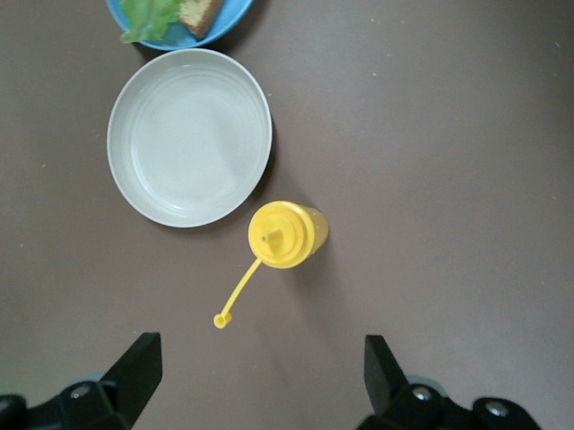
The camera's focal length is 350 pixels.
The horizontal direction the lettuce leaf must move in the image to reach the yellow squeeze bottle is right.
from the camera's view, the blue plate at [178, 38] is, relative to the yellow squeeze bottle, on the left.
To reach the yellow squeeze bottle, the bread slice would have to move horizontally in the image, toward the right.
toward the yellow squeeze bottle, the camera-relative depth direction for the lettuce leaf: closer
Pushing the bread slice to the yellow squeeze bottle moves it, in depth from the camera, closer
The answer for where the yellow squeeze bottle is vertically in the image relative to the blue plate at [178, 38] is down.
